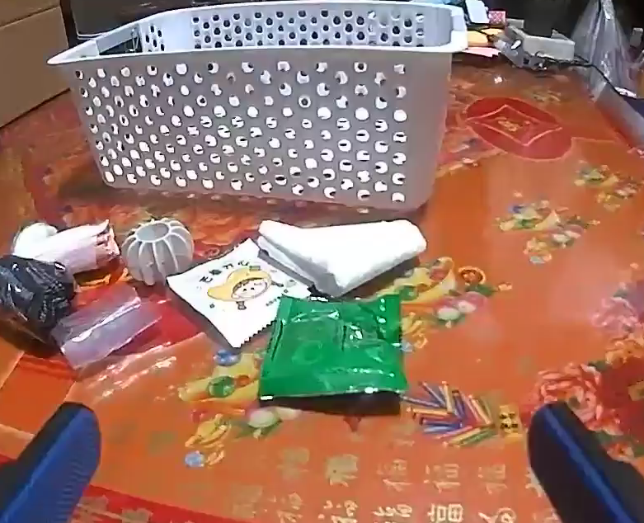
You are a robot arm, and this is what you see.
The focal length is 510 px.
**If I'm looking through this camera, how far away is the spot at pixel (242,30)? (Unit: inches) Round it. Answer in JSON.**
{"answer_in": 19}

**If I'm looking through this camera, how far away is the spot at pixel (37,478)? (Unit: inches) Round it. Answer in JSON.**
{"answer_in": 3}

**If I'm looking through this camera, how far away is the white sachet near (238,299)? (Unit: inches) Round it. Answer in JSON.**
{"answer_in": 11}

**If I'm looking through this camera, how far away is the green packet near (333,352)? (Unit: inches) Round it. Answer in JSON.**
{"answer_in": 9}

